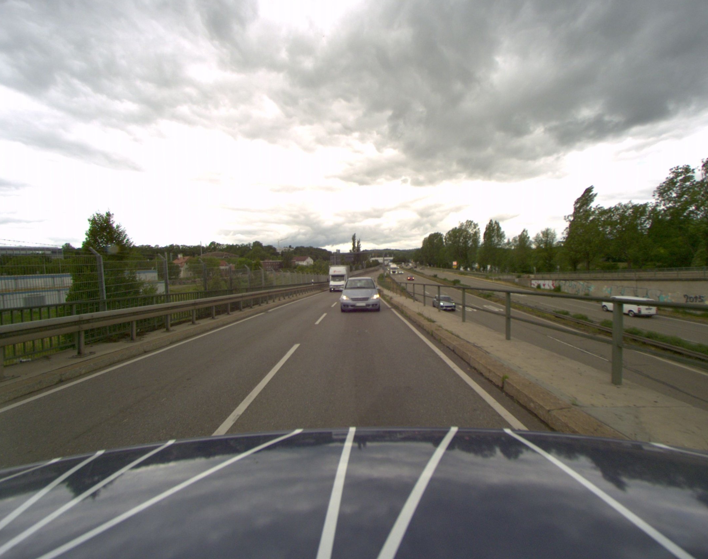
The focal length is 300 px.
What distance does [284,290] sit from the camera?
68.1 ft

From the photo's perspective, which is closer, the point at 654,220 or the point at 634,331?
the point at 634,331

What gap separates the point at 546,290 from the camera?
5386 cm

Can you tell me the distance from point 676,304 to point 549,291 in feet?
64.0

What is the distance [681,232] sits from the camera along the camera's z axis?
4298cm

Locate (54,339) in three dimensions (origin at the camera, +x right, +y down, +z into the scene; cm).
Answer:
(-518, 103, 516)

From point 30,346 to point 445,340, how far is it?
749 cm

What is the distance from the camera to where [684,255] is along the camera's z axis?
160 feet

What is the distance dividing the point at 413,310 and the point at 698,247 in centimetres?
5125

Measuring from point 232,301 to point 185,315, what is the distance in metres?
2.20

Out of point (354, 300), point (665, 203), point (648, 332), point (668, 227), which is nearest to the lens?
point (354, 300)

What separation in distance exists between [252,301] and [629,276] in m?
56.3

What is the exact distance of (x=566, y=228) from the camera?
2411 inches

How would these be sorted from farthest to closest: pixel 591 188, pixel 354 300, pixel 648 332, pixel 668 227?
pixel 591 188 > pixel 668 227 > pixel 648 332 > pixel 354 300

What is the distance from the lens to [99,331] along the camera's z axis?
238 inches

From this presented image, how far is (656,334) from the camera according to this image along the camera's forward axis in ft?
66.7

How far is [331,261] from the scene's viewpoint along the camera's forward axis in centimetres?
6994

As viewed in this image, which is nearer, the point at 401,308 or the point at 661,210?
the point at 401,308

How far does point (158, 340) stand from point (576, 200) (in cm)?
8432

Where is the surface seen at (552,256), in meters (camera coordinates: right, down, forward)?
(51.82, -5.98, 79.28)

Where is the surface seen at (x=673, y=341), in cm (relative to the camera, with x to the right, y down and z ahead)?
(1994, 388, 1905)

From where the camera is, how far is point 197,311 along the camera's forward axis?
9.74 m

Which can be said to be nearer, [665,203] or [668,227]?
[665,203]
